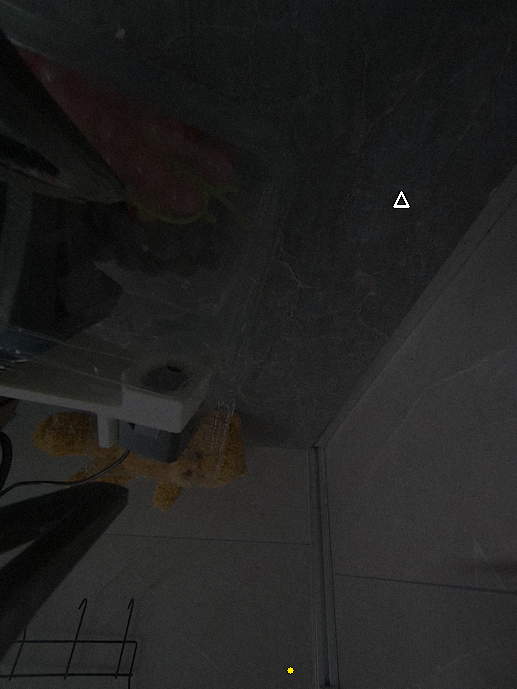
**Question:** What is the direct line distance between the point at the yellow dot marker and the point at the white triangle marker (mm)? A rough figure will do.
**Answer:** roughly 716 millimeters

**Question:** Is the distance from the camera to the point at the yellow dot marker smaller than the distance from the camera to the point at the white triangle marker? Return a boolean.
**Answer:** false

